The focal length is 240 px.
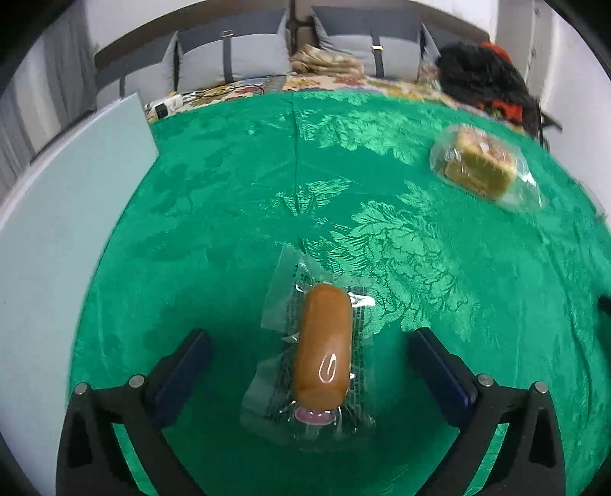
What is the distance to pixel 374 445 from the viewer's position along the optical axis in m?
0.081

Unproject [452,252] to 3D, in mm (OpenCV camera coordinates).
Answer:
(101, -7, 144)

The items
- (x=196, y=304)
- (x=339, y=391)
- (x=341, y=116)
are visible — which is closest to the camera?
(x=339, y=391)

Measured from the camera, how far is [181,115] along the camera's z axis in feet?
1.130

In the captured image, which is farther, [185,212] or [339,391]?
[185,212]

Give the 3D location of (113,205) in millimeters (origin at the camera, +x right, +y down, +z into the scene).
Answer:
(-187, -55, 164)

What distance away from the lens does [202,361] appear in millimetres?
96

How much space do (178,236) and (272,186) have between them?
3.36 inches

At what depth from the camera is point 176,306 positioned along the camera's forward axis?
124mm

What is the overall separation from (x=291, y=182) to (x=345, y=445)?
18.5 cm

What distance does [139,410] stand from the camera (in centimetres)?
4.6

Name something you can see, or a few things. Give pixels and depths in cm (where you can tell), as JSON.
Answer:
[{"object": "clear wrapper", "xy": [324, 351]}, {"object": "wrapped bread loaf", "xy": [482, 166], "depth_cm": 16.0}, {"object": "green cloth", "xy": [382, 214], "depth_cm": 16.5}, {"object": "pale blue board", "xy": [65, 214]}]

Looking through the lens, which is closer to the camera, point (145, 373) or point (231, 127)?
point (145, 373)

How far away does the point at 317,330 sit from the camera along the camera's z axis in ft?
0.312

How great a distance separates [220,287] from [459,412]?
0.133m

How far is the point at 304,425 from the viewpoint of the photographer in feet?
0.291

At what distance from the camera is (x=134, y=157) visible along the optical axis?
0.188 meters
